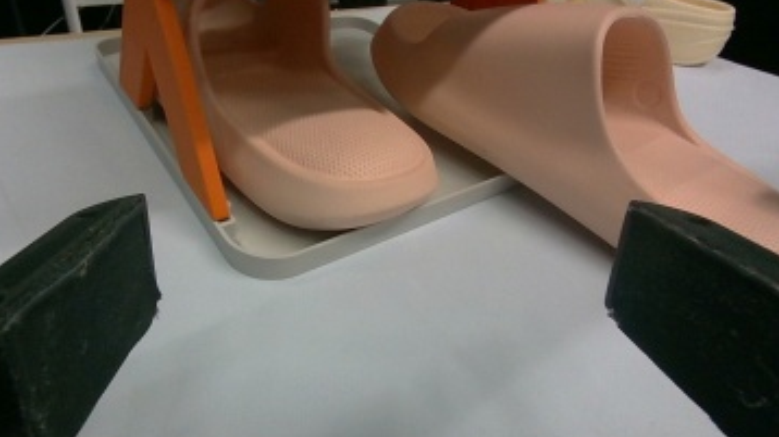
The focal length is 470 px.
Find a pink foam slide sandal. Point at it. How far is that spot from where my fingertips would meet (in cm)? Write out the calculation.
Where the fingertips would meet: at (377, 231), depth ≈ 11.4 cm
Pink foam slide sandal: at (538, 81), depth ≈ 20.6 cm
Forward = object depth - fingertip depth = 20.6 - 11.4 = 9.2 cm
Right of the fingertips ≈ 7.9 cm
Down from the fingertips ≈ -6.0 cm
Total distance = √(forward² + right² + down²) = √(9.2² + 7.9² + (-6.0)²) = 13.5 cm
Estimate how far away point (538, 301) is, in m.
0.190
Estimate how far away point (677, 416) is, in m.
0.154
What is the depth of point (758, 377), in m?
0.065
